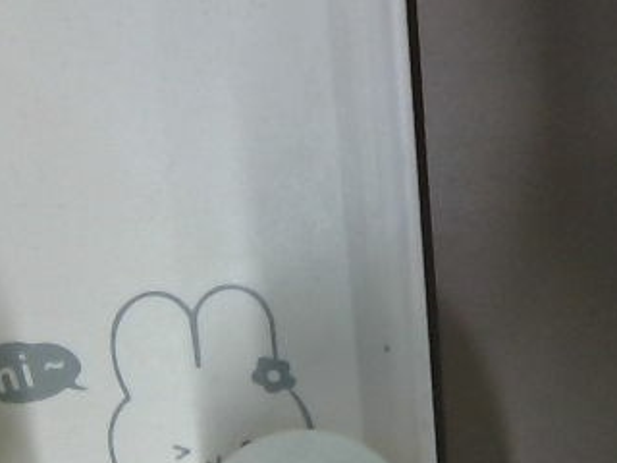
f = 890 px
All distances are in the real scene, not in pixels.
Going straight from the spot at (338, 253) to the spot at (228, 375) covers 4.1 cm.
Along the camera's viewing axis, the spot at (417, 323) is 21.2 cm out.
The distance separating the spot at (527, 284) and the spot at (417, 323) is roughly 2.8 cm.
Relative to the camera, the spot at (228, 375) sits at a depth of 22.4 cm.
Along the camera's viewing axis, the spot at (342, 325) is 21.7 cm out.
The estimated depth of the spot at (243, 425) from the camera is 22.5 cm.
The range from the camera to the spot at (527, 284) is 21.0 cm.
